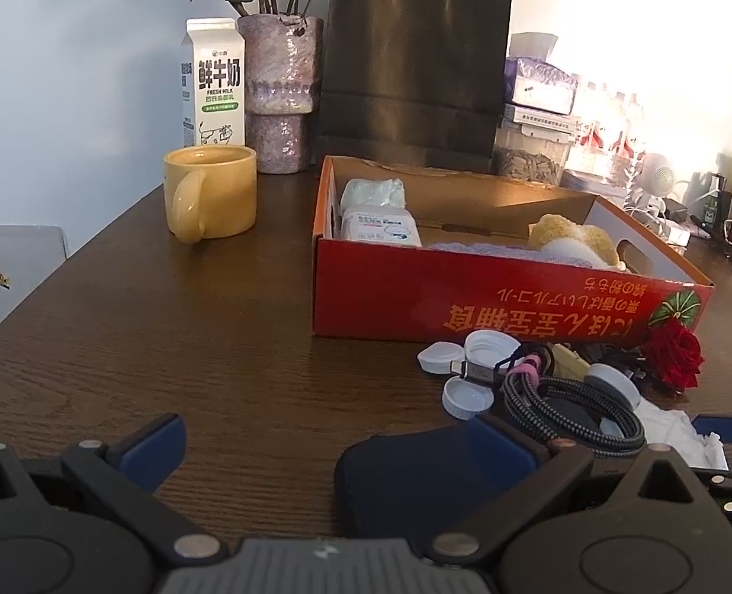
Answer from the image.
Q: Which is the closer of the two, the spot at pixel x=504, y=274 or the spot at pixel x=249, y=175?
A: The closer one is the spot at pixel x=504, y=274.
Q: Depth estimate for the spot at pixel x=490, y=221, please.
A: Roughly 0.49 m.
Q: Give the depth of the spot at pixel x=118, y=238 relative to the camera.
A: That's 0.40 m.
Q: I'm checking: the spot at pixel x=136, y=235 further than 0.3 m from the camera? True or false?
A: True.
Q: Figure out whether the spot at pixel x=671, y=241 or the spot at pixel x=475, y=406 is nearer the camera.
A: It looks like the spot at pixel x=475, y=406 is nearer.
